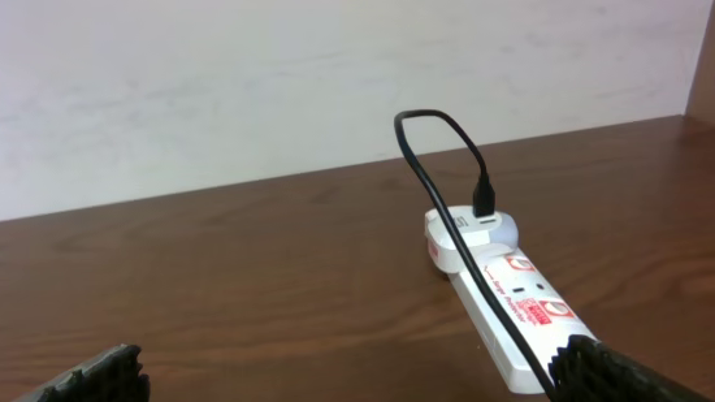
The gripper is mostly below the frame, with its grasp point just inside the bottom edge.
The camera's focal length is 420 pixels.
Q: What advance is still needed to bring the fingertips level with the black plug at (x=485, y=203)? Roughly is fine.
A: 0.25 metres
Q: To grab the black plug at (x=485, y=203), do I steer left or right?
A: Right
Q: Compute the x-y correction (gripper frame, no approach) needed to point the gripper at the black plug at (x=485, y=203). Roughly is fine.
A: Right: 0.12 metres, down: 0.05 metres
